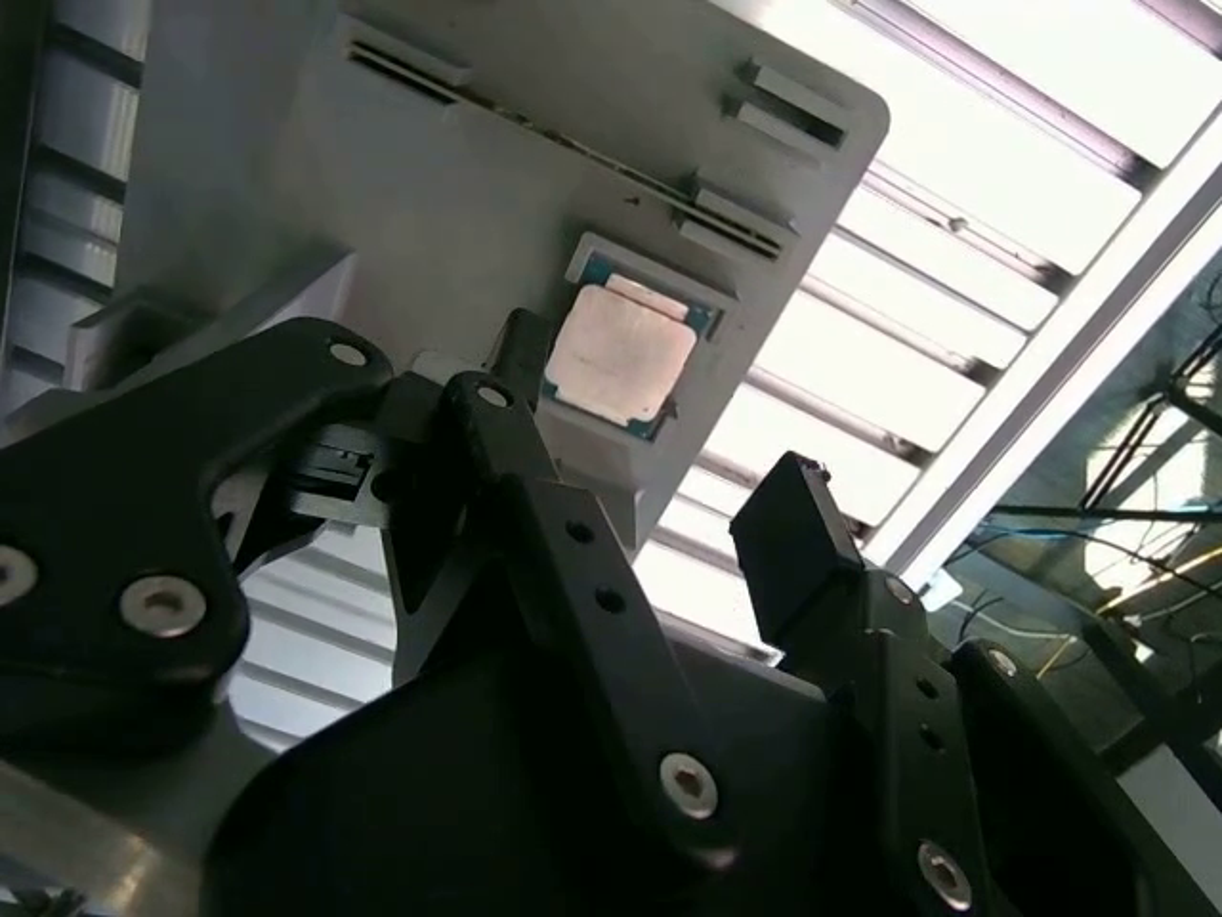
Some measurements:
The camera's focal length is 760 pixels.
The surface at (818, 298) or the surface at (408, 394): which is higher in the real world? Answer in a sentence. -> The surface at (408, 394) is higher.
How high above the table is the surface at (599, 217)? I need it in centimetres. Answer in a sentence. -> It's 0.0 cm up.
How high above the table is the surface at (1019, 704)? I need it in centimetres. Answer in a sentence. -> Its height is 18.6 cm.
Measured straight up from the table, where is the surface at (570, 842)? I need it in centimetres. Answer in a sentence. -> Its height is 22.0 cm.
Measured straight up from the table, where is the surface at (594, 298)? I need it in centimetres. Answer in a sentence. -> It's 1.8 cm up.
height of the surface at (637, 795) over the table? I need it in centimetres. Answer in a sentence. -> It's 22.0 cm up.
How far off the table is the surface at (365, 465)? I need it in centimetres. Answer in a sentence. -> It's 16.7 cm up.
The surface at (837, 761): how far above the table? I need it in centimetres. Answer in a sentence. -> It's 20.3 cm up.
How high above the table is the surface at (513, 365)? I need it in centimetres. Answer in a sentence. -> Its height is 13.6 cm.
